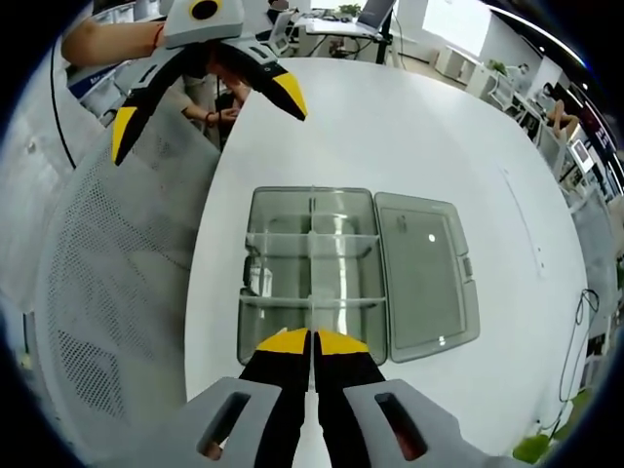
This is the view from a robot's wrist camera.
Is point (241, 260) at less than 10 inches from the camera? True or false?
True

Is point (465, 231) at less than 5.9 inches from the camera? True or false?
False

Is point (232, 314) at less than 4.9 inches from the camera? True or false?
False

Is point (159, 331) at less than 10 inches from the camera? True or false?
True

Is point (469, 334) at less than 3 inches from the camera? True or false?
False

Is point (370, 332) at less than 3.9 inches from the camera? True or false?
False

